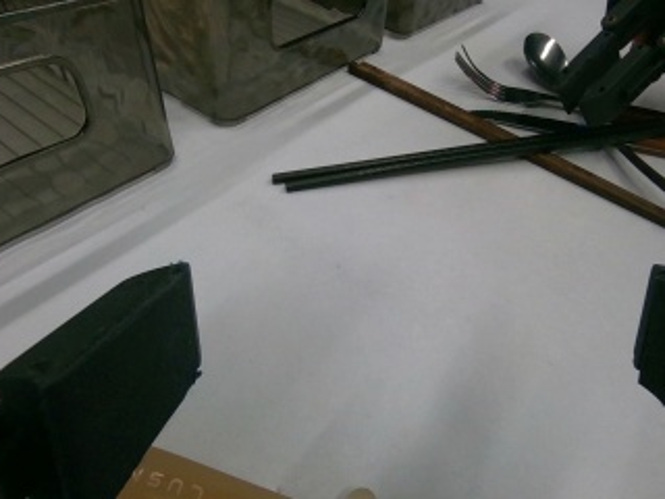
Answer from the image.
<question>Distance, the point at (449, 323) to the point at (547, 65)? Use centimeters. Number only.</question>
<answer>22.6</answer>
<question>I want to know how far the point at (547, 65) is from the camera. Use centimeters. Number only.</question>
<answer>29.8</answer>
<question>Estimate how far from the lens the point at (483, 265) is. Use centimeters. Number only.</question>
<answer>19.2</answer>
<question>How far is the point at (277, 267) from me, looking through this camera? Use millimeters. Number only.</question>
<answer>185</answer>
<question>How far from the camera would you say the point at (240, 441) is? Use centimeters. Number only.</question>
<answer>13.9</answer>
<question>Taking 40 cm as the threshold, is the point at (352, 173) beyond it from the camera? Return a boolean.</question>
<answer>False</answer>
